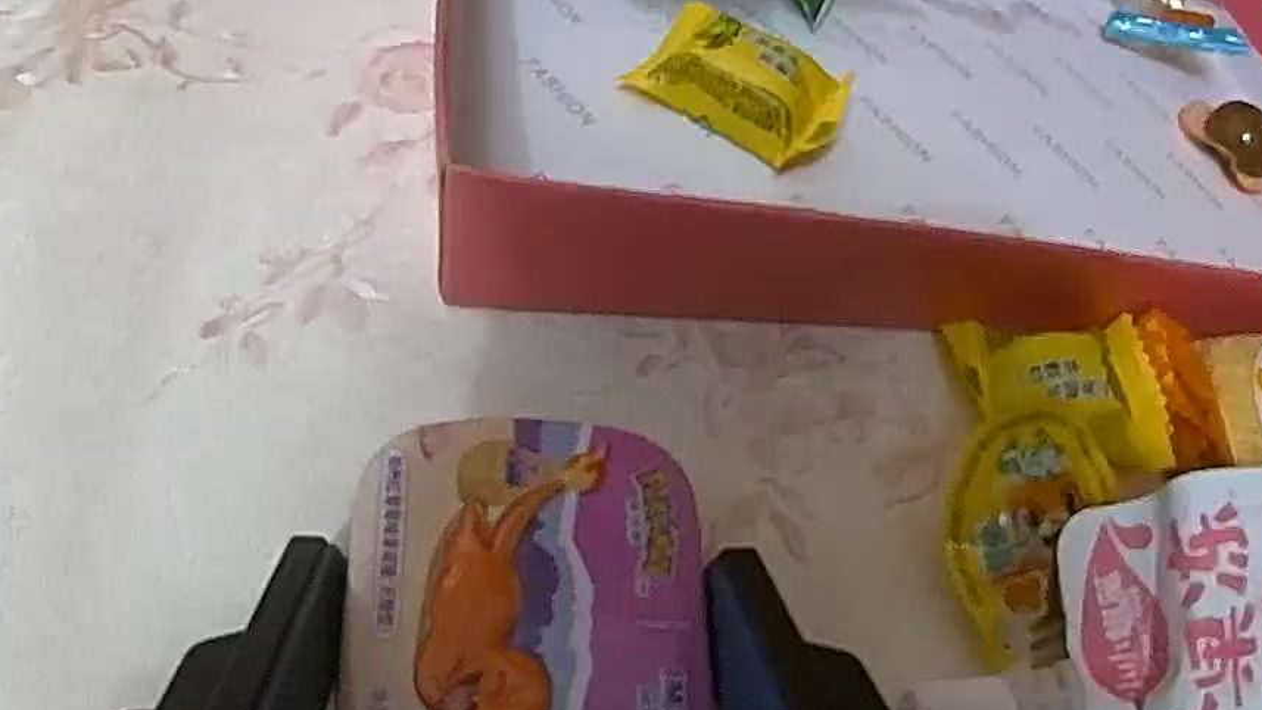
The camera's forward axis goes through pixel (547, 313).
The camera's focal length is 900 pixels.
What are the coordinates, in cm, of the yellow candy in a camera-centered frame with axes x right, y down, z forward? (4.5, -5.0, 17.5)
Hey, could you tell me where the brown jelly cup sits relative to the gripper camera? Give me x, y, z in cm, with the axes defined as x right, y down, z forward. (21.9, -5.8, 20.4)
